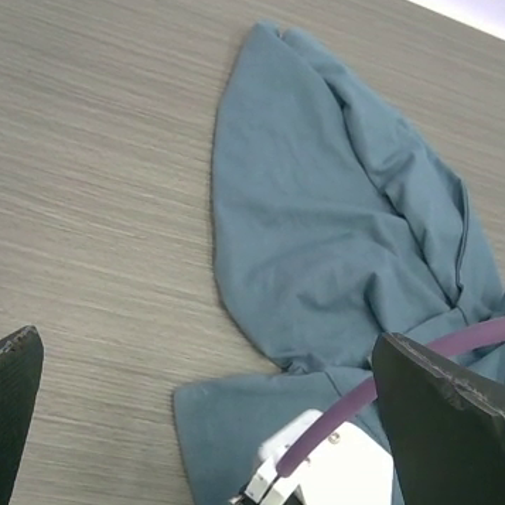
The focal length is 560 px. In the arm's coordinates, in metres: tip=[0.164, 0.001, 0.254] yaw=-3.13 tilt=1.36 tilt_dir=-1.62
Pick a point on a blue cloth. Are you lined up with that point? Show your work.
Blue cloth: at (351, 239)
Going straight down, the gripper lands at: (105, 472)
Offset right in the picture ≈ 0.196 m
Offset up in the picture ≈ 0.205 m
Picture right, in the arm's axes = (cos(yaw), sin(yaw)) = (cos(-3.13), sin(-3.13)) = (-1.000, -0.012)
Picture up, in the arm's axes = (-sin(yaw), cos(yaw)) = (0.012, -1.000)
Move = offset right × picture right + offset up × picture up = 0.196 × (-1.000, -0.012) + 0.205 × (0.012, -1.000) = (-0.194, -0.207) m
Target = tip + move = (0.164, 0.001) + (-0.194, -0.207) = (-0.030, -0.206) m
Distance to move = √((-0.194)² + (-0.207)²) = 0.284 m
Lined up (within 0.02 m)? 0.284 ≥ 0.02, so no
